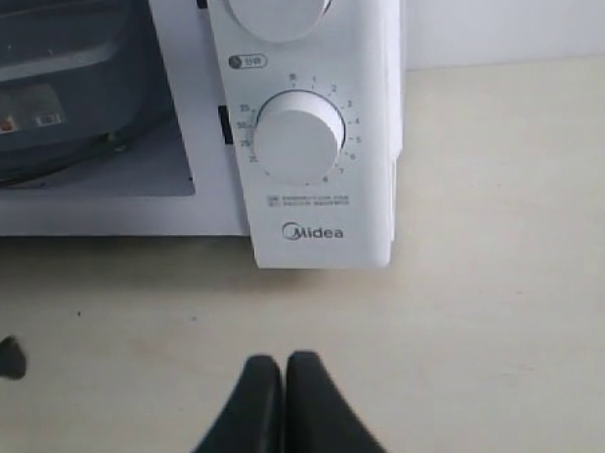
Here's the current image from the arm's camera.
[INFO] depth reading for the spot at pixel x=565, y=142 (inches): 20.3
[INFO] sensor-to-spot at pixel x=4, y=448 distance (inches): 12.9
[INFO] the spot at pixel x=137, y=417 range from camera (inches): 13.2
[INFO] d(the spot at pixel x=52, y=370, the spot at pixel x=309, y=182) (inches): 7.1
